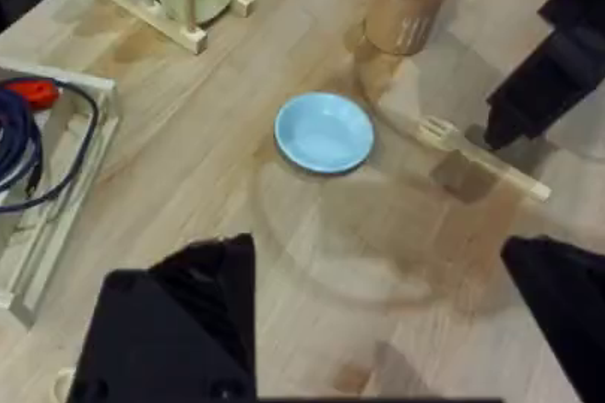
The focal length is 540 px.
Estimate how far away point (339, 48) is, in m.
0.499
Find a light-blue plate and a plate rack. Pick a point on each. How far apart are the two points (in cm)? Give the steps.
Light-blue plate: pixel (324, 133), depth ≈ 44.2 cm
Plate rack: pixel (175, 32), depth ≈ 47.6 cm
Difference across the image ≈ 15.7 cm
Depth difference = 47.6 − 44.2 = 3.4 cm
Straight-line distance = √(difference across the image² + depth difference²) = √(15.7² + 3.4²) = 16.1 cm
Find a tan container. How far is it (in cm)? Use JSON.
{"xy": [407, 11], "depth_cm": 45.8}
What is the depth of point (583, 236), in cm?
41.2
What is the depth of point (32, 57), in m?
0.467
